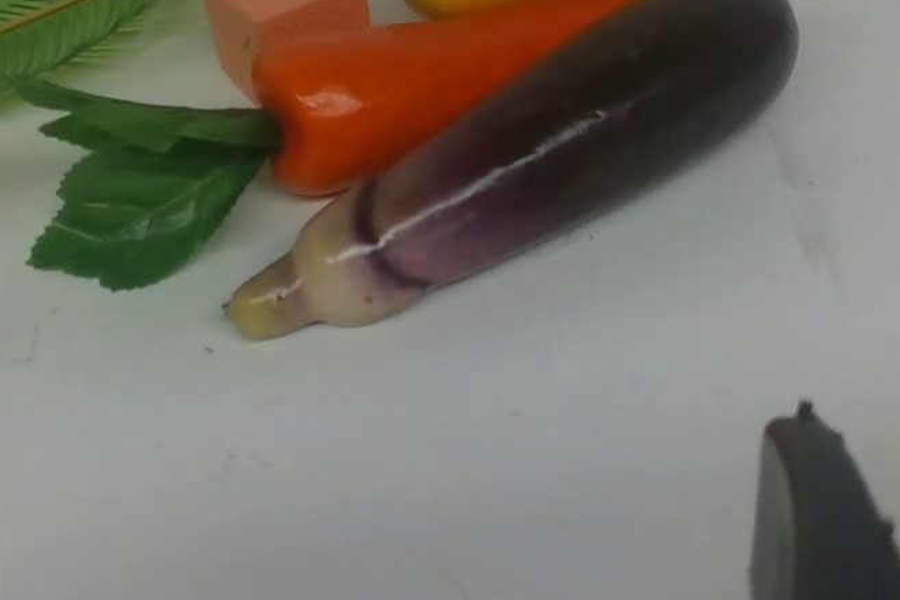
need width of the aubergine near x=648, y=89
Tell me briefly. Side to side, the width of the aubergine near x=648, y=89 is about 3.6 centimeters.
